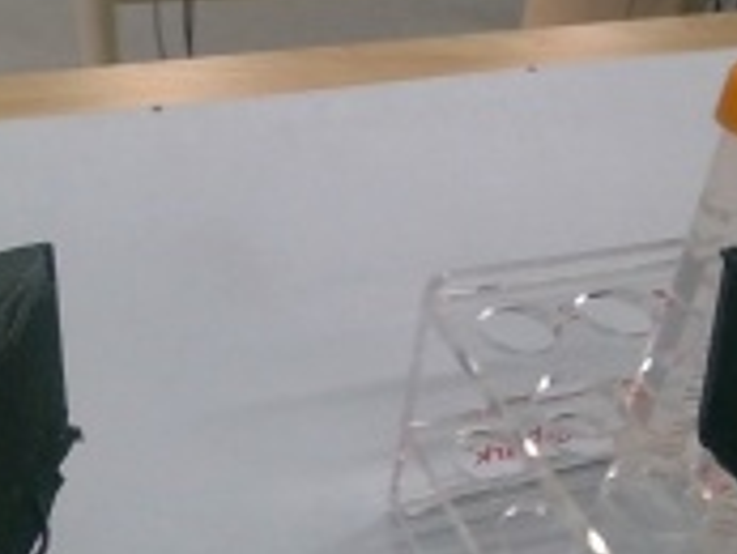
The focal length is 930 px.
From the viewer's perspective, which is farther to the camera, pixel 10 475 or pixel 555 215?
pixel 555 215

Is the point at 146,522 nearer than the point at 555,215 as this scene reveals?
Yes

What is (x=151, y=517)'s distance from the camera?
0.762 ft

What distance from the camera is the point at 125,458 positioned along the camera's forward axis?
0.249 meters

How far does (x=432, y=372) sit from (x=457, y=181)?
0.126m

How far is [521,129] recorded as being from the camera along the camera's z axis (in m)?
0.440

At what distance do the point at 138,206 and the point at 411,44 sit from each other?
0.274 metres

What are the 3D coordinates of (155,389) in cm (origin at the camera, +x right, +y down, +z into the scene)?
(-6.4, 3.4, 27.2)

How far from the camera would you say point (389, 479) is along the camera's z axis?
9.92 inches

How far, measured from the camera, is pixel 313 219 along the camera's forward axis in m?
0.358

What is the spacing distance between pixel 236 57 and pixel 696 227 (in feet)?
1.265

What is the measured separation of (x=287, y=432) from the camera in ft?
0.863

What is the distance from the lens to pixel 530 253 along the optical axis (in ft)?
1.154

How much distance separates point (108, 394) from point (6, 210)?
11.5 cm

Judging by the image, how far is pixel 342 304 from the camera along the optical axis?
1.034 ft

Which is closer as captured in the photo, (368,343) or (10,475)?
(10,475)

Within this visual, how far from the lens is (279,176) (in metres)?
0.383

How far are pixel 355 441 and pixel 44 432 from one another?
7.13 inches

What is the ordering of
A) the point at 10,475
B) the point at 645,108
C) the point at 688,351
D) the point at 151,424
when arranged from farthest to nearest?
1. the point at 645,108
2. the point at 151,424
3. the point at 688,351
4. the point at 10,475

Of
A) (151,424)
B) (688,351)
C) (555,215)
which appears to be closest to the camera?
(688,351)

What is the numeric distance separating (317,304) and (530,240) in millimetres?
94

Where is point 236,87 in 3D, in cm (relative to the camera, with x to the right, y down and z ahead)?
(-7.3, -10.3, 50.3)

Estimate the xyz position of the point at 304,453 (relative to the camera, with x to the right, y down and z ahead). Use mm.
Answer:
(-18, 49, 256)
